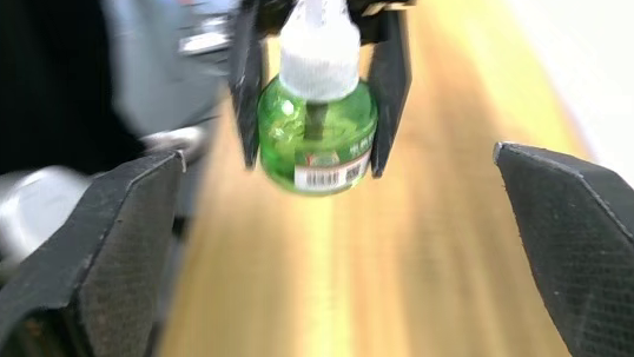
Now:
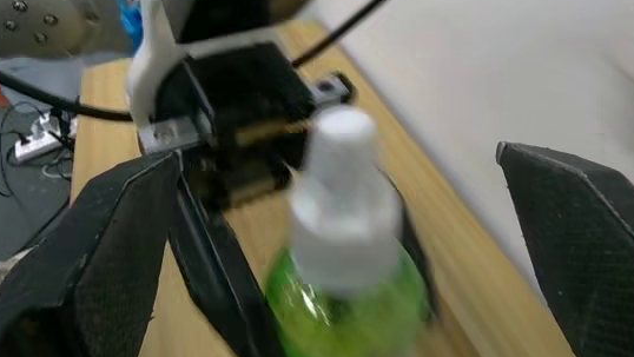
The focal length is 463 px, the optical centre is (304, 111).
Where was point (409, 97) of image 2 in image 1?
[559, 51]
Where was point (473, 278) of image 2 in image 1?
hidden
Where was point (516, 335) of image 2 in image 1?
hidden
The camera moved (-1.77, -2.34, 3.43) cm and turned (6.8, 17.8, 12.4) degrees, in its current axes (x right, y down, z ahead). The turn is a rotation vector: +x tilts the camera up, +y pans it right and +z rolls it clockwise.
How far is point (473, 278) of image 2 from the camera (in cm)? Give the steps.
Same point in image 1: hidden, so can't triangulate
Depth ≈ 30.6 cm
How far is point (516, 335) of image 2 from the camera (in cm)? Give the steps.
Same point in image 1: hidden, so can't triangulate
Depth ≈ 27.4 cm
